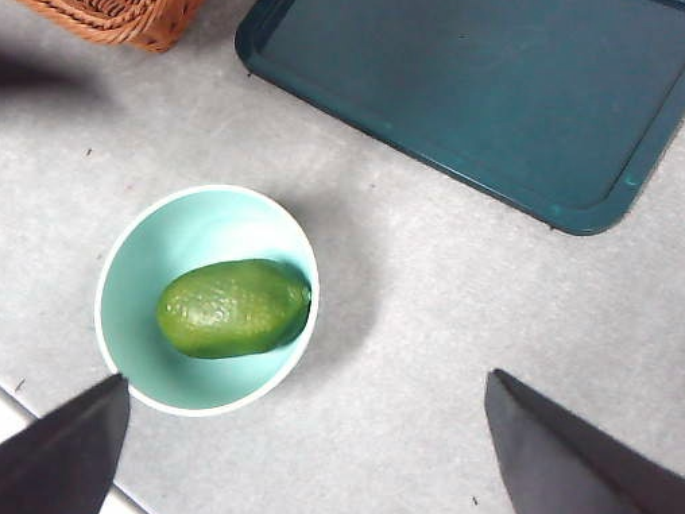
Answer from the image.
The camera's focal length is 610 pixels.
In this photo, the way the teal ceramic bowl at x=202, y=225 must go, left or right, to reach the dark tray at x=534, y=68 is right.
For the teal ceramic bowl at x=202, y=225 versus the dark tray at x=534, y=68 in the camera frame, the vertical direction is down.
